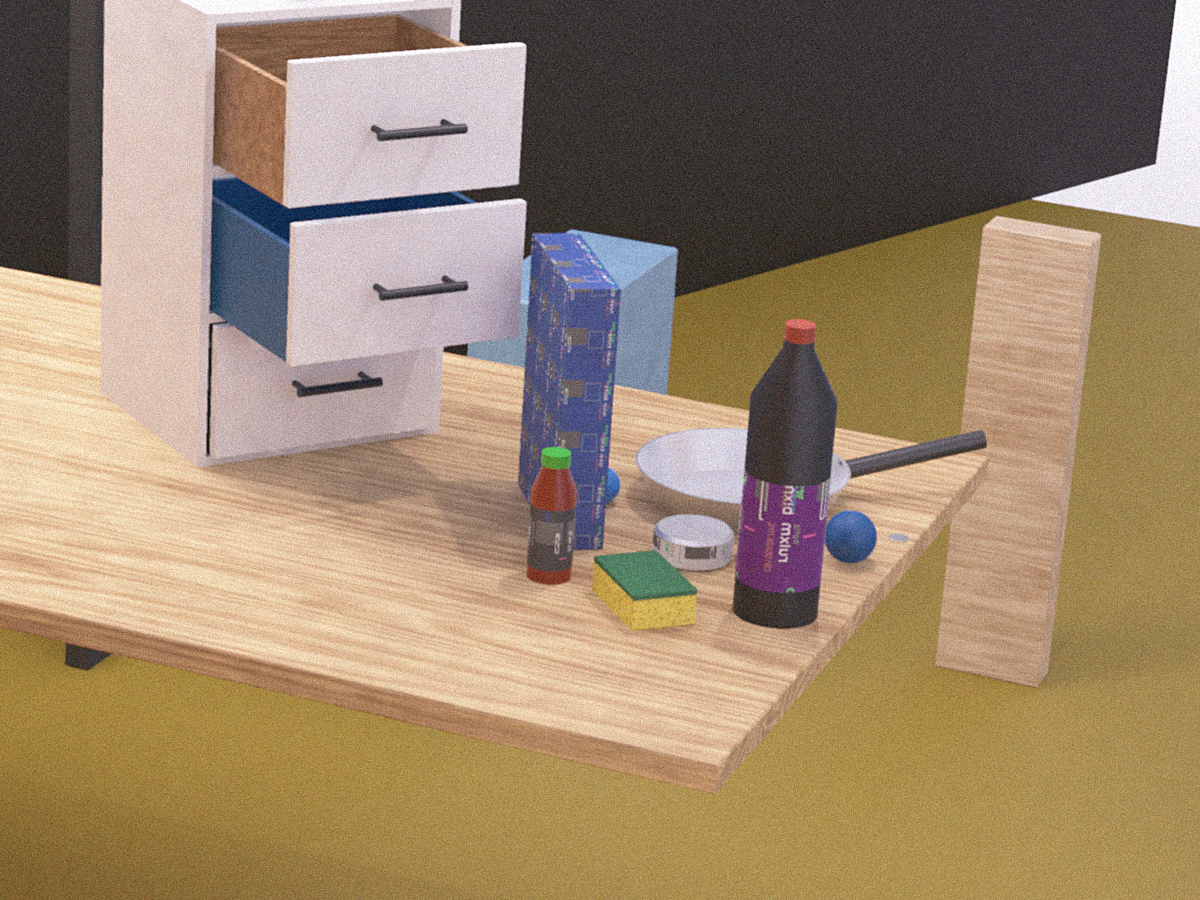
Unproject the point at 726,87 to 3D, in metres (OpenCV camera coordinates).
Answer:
(0.271, -0.778, 6.976)

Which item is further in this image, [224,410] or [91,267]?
[91,267]

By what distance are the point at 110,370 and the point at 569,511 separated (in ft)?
2.358

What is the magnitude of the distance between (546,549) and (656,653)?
0.655 ft

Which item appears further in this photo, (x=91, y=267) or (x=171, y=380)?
(x=91, y=267)

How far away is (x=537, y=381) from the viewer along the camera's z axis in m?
3.518

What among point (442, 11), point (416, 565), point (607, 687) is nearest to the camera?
point (607, 687)

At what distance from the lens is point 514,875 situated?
451.2cm

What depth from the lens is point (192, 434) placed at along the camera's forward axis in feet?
11.856

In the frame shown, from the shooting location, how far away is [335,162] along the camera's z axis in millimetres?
3379

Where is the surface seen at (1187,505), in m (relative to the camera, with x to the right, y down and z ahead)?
(1.094, 0.103, 6.051)

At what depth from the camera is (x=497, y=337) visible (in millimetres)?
3536

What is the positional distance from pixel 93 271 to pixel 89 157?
0.174 metres

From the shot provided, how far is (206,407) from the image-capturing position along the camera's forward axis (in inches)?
141.59

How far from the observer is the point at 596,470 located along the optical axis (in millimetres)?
3430

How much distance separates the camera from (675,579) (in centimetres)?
329.7

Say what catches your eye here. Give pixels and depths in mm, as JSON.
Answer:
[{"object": "can", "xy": [694, 542], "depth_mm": 3409}, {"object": "bottle", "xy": [786, 487], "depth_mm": 3242}]

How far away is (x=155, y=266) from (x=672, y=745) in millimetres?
966
